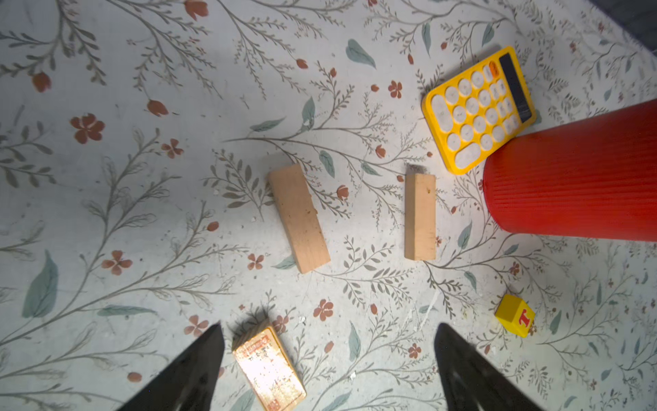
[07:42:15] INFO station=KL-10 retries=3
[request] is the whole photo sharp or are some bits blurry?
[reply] the surface is fairly clear, but the dark gripper fingers at the bottom are blurry.
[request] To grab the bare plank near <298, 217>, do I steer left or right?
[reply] Left
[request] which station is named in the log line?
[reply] the station is KL-10.
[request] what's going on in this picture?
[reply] a gripper is looking down at a floral-patterned surface with some wooden blocks, a yellow calculator, a small yellow cube and a big red object on it.
